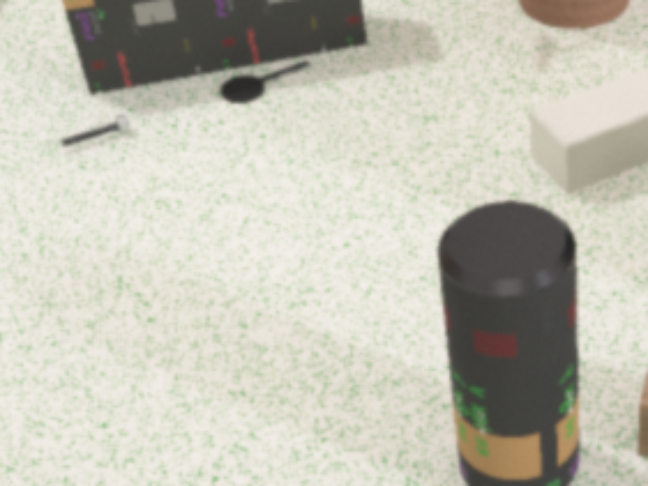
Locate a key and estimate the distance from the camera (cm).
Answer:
(254, 84), 82.8 cm

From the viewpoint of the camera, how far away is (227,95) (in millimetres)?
823

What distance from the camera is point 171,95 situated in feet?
2.742

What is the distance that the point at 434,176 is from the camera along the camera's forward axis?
74.4 cm

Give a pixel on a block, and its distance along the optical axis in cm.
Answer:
(628, 123), 70.3 cm

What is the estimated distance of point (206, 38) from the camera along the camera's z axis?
2.727 ft
